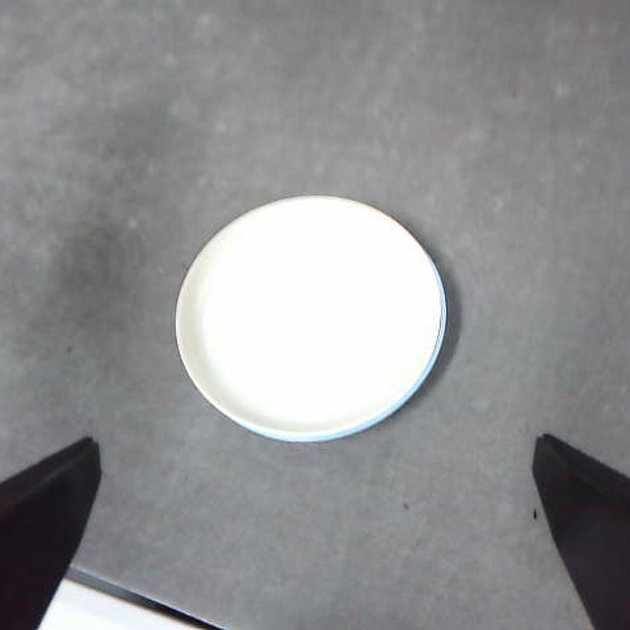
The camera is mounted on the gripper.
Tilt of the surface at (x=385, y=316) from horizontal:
5°
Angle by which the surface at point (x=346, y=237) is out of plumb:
64°
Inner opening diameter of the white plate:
19.8 centimeters
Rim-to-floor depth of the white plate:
2.1 centimeters
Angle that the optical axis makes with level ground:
61°
